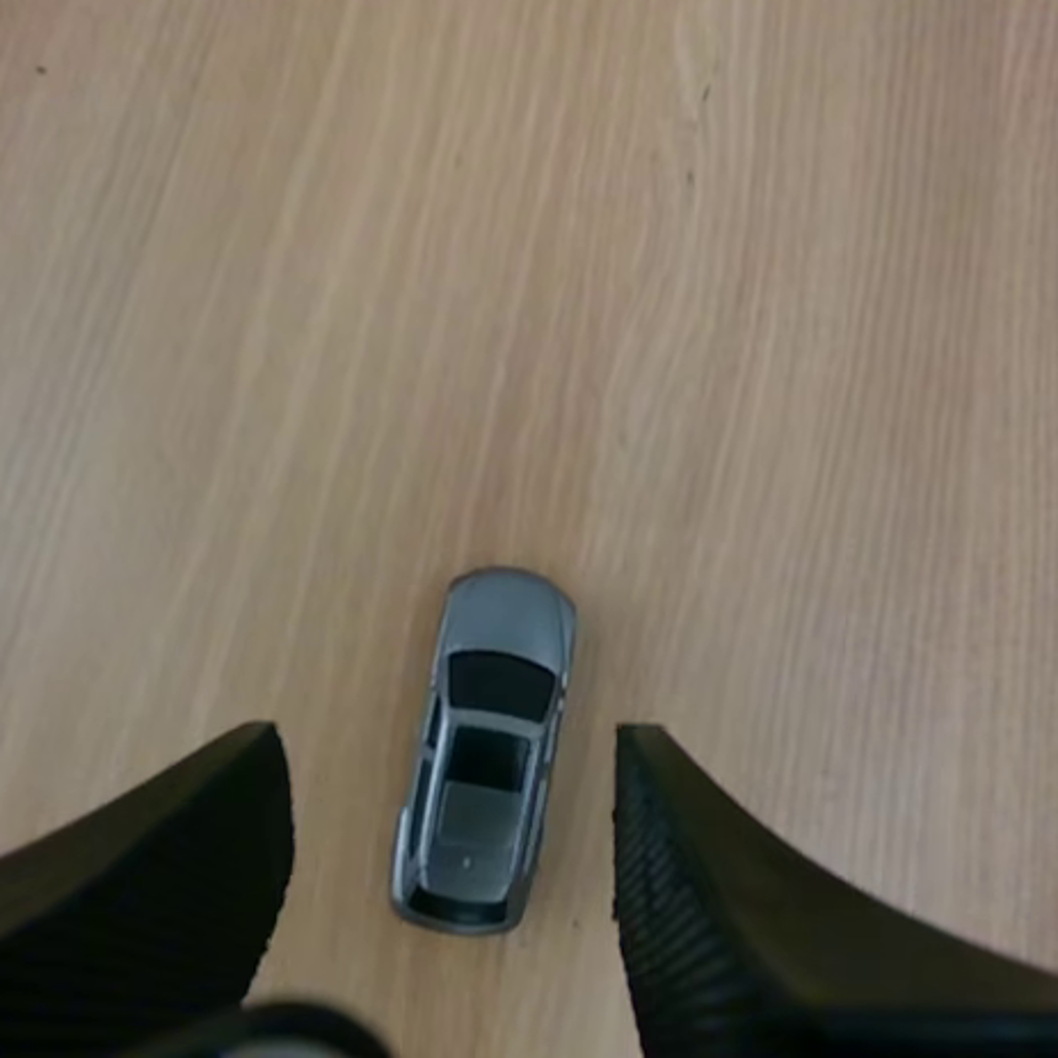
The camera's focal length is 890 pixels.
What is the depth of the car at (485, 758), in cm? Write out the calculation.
Physical size ≈ 6.6 cm
Opposite edges: (447, 932), (526, 572)
Apparent size = √((526 − 447)² + (932 − 572)²) = 369 px
Depth = focal length × physical size / apparent size = 890 × 6.6 / 369 = 15.9 cm
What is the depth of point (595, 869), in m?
0.17
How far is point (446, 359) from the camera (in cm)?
19.2
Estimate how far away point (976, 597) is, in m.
0.19
